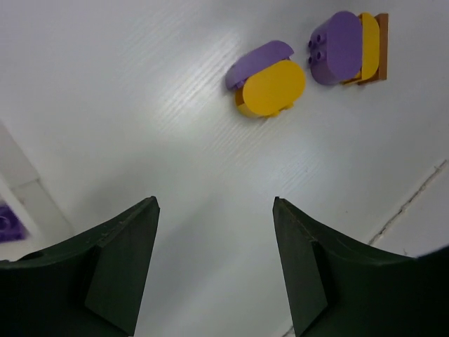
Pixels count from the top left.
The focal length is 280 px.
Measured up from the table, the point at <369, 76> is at 1 inch.
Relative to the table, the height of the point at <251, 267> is 0 inches.
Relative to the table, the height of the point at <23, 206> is 2 inches.
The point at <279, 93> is 1 inch above the table.
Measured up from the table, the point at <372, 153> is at 0 inches.
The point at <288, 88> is 1 inch above the table.
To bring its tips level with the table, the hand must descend 5 inches.
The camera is 11 inches above the table.
